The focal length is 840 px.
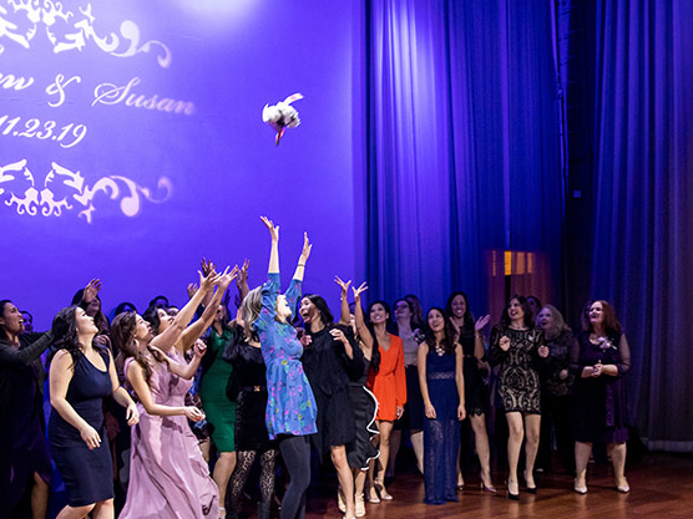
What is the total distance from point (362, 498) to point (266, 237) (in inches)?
107

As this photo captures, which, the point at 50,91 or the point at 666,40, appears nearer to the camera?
the point at 50,91

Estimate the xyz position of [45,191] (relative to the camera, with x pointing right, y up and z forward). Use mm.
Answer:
(-2330, 530, 6612)

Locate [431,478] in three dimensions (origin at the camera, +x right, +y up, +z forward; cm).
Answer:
(66, -170, 651)

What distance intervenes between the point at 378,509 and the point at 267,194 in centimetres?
308

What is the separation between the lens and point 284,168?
8.00 meters

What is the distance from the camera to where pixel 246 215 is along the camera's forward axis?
7.67 m

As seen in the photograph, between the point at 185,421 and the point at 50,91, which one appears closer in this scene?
the point at 185,421

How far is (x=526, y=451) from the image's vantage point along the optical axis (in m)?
6.89

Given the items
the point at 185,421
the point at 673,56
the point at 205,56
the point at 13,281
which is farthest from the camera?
the point at 673,56

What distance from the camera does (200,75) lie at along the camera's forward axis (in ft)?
24.8

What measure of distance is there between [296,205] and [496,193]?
2.81 m

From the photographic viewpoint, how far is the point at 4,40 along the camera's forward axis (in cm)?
654

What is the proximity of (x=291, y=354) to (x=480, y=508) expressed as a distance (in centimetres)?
231

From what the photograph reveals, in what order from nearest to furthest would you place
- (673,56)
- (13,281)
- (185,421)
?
(185,421) → (13,281) → (673,56)

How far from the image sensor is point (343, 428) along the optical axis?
5671 mm

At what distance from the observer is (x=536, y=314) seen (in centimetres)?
868

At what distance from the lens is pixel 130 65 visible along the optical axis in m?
7.16

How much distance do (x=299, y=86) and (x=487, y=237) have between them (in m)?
2.88

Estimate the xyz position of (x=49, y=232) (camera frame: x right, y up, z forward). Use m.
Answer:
(-2.30, 0.21, 6.60)

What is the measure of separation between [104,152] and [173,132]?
67 centimetres

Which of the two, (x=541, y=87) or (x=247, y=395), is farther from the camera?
(x=541, y=87)

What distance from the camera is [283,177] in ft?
26.2
